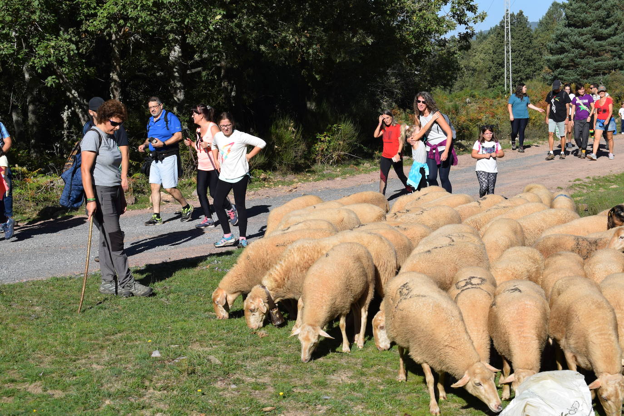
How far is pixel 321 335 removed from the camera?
5.59m

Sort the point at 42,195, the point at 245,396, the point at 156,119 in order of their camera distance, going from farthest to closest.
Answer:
the point at 42,195 > the point at 156,119 > the point at 245,396

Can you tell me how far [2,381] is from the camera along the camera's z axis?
192 inches

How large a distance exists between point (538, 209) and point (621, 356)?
13.5 ft

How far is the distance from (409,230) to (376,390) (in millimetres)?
2861

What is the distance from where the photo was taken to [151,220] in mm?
11664

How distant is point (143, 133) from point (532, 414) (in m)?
15.6

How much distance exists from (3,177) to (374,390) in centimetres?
834

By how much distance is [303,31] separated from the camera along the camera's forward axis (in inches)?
647

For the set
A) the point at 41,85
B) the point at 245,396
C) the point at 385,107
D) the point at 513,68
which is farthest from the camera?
the point at 513,68

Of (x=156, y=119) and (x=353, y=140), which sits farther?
(x=353, y=140)

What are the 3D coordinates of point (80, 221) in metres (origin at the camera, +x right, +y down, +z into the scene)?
(-4.79, 0.29, 12.04)

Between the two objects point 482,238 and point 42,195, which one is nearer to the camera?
point 482,238

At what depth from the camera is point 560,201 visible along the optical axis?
9086 mm

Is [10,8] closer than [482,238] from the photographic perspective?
No

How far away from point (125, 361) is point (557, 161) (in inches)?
623

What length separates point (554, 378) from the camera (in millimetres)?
4367

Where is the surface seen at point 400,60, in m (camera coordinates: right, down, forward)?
(3.28, -5.48, 21.66)

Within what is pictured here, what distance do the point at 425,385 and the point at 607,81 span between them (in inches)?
2062

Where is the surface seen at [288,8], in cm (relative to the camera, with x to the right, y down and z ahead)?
(-66, -554, 1619)

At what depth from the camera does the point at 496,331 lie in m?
5.03

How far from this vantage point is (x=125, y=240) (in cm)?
1055

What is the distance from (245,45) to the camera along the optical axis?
1686cm
